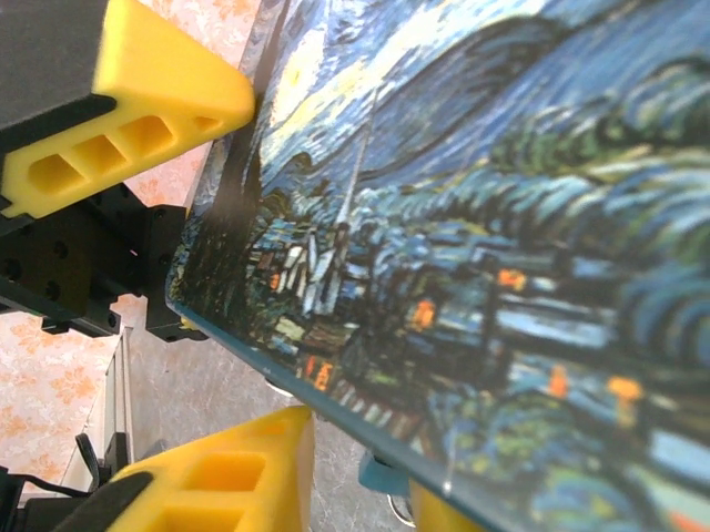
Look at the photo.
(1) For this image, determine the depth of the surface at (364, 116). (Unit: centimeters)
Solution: 6.7 cm.
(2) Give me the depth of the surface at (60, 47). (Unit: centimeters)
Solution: 9.5 cm.
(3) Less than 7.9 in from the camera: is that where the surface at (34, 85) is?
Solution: Yep.
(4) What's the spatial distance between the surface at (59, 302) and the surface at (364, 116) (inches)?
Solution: 4.9 in.
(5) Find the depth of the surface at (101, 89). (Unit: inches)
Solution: 3.5 in.
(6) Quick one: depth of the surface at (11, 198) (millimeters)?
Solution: 99 mm.
